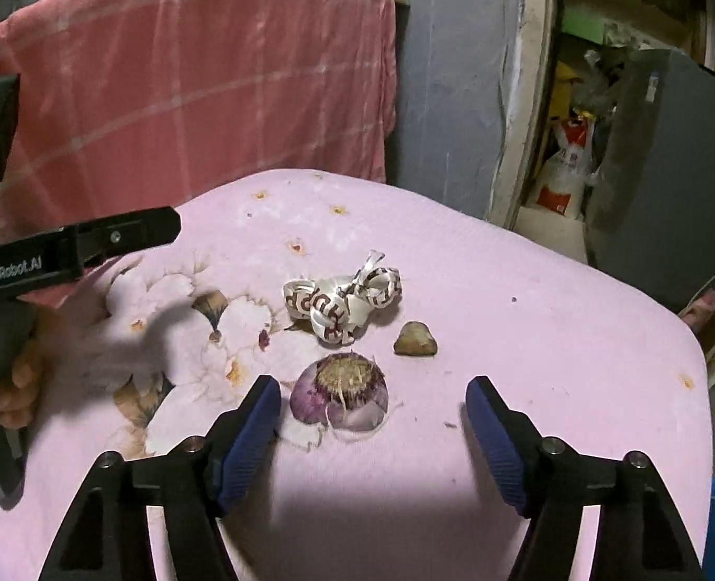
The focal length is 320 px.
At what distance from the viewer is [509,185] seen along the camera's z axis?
0.56 metres

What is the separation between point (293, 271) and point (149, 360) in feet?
0.33

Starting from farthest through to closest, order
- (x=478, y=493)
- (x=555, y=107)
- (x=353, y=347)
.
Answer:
(x=555, y=107)
(x=353, y=347)
(x=478, y=493)

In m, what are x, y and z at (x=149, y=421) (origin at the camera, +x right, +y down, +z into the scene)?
(-0.091, 0.056, 0.110)

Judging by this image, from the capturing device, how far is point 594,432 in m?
0.10

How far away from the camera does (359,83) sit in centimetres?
41.2

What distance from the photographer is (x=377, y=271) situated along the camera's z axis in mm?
157

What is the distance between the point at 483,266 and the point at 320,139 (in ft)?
1.04

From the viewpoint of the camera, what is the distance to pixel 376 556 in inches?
3.09

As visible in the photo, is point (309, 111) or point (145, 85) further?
point (309, 111)

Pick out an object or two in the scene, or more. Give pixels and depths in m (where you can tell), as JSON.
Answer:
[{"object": "red checked cloth", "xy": [188, 82], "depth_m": 0.221}, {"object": "pink floral cloth", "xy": [555, 344], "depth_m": 0.146}, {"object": "small brown scrap", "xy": [415, 341], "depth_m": 0.148}, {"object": "grey appliance", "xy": [675, 171]}]

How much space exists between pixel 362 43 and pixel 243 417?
0.49 m

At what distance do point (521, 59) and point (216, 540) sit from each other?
2.113 ft

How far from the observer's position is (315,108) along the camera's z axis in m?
0.37

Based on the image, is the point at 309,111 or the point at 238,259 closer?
the point at 238,259

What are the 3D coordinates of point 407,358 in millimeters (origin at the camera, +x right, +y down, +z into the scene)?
(24, 32, 149)

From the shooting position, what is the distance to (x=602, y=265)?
2.758ft

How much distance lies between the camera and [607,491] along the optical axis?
48 mm
